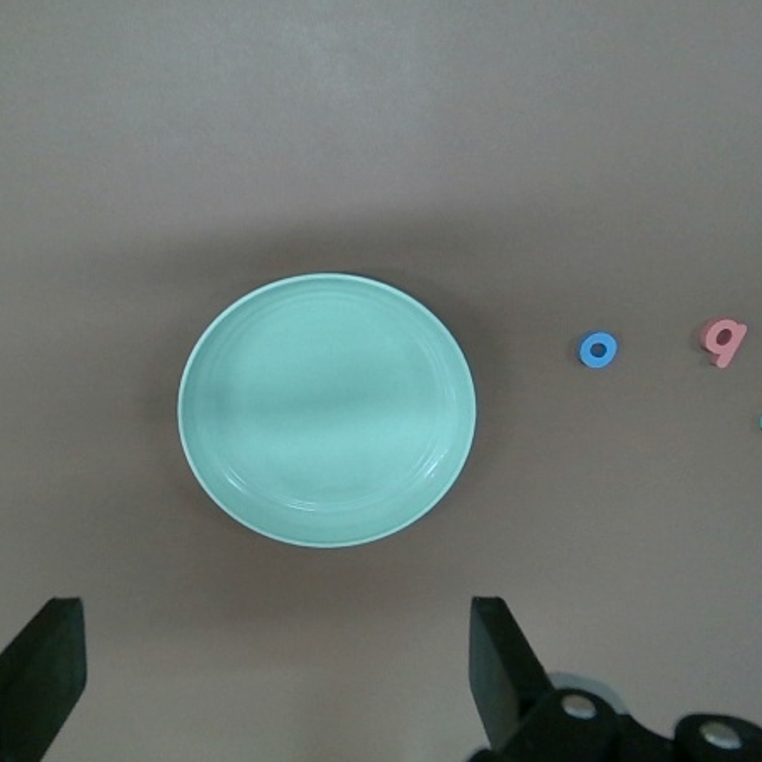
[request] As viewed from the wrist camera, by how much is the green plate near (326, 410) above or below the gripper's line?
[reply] up: 0.005 meters
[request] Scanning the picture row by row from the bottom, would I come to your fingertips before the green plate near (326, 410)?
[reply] yes
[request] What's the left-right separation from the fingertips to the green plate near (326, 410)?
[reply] right: 0.014 meters
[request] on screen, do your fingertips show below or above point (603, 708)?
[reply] above
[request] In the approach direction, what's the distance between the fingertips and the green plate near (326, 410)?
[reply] ~0.293 meters
